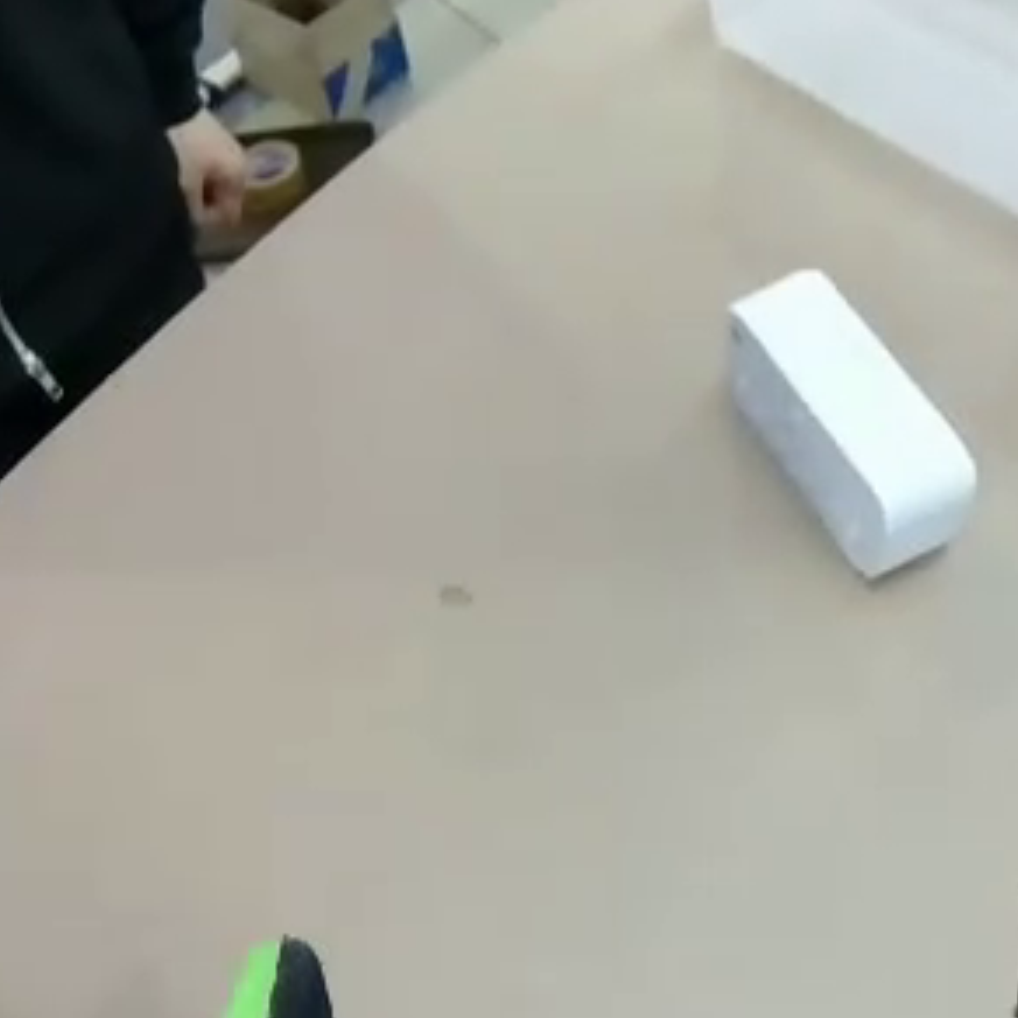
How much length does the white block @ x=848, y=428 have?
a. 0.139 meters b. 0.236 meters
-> a
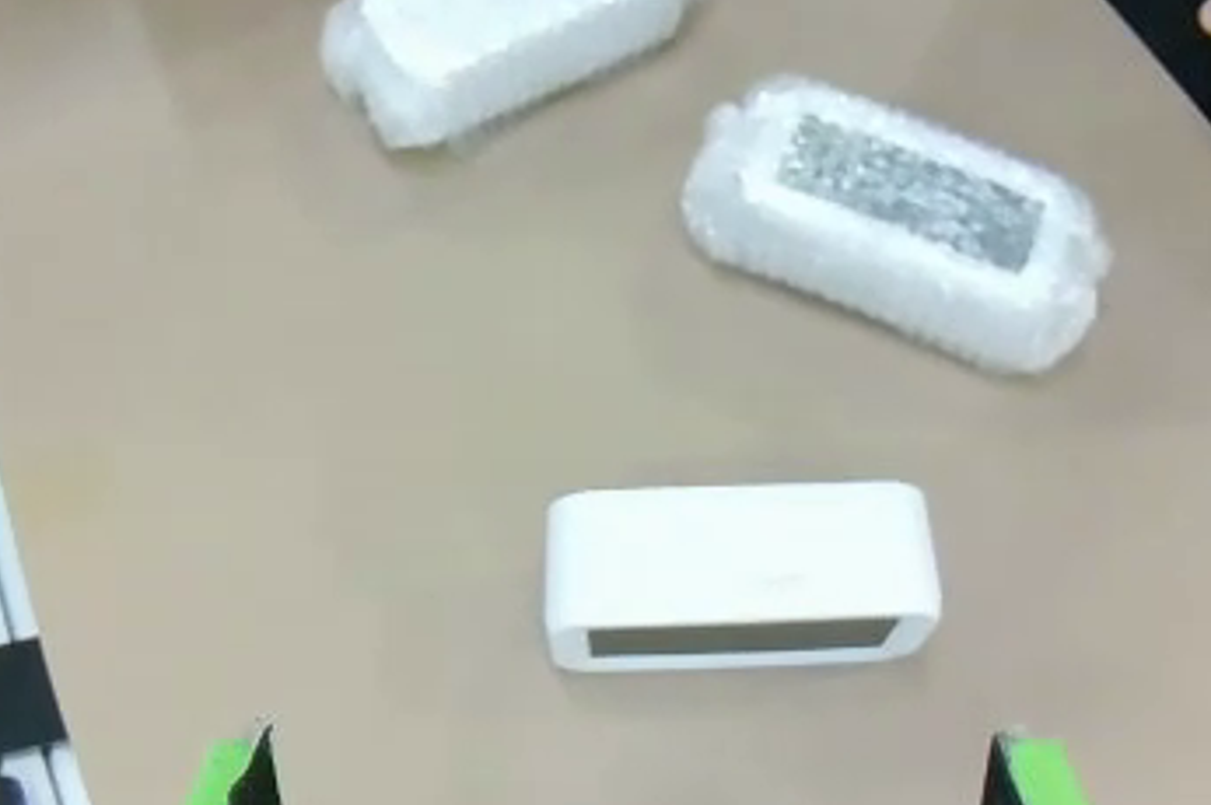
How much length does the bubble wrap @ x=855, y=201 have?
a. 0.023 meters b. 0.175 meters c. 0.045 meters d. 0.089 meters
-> b
